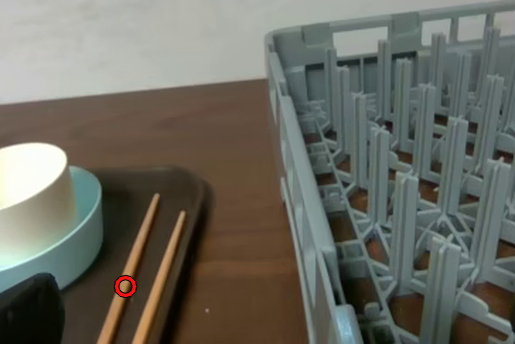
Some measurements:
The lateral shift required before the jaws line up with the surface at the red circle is 11.0 centimeters left.
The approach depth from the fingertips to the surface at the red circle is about 17.8 centimeters.
